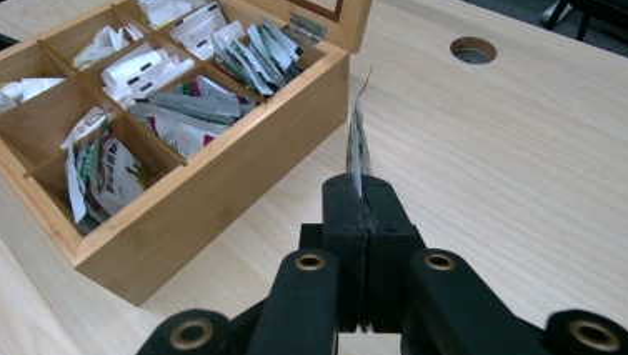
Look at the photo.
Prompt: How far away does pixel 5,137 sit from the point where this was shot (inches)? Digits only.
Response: 10.6

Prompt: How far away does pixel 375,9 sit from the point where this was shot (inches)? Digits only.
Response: 17.8

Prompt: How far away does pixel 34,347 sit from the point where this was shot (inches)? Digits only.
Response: 9.4

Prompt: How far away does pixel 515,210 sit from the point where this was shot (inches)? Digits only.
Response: 11.0

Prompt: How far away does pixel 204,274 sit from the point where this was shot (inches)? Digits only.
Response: 10.3

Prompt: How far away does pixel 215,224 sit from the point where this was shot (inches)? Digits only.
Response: 10.5

